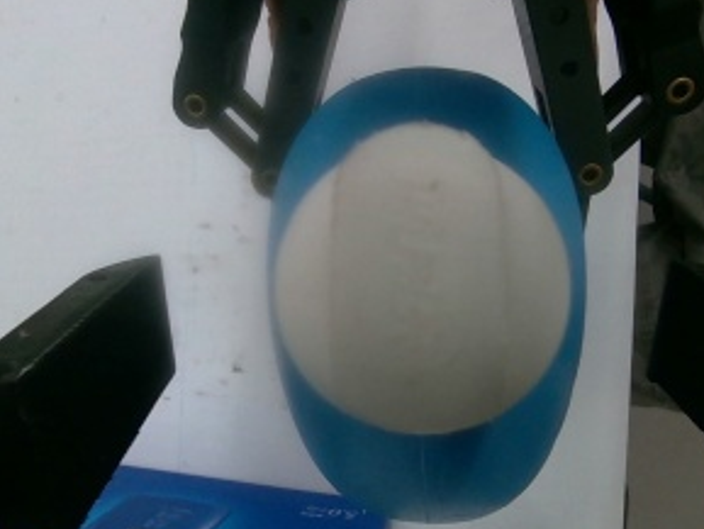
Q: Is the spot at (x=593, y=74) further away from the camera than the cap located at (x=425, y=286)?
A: Yes.
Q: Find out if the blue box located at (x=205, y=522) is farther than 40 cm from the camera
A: No.
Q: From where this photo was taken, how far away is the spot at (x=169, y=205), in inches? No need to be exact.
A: Maybe 15 in.
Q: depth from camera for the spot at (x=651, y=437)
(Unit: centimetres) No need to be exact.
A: I'd say 96 cm.
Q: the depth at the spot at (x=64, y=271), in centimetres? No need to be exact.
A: It's roughly 40 cm from the lens.
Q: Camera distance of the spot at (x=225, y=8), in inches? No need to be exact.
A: I'd estimate 3 in.
